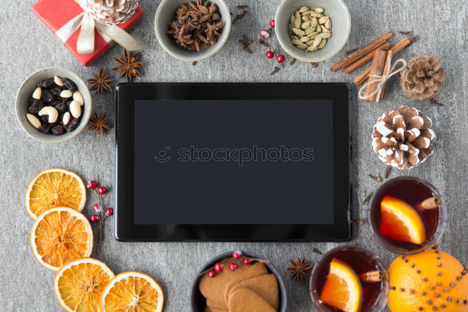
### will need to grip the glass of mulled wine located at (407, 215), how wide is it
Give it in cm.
approximately 7.9 cm

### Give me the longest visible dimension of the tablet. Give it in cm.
approximately 26.1 cm

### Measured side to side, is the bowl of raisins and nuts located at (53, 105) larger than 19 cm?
no

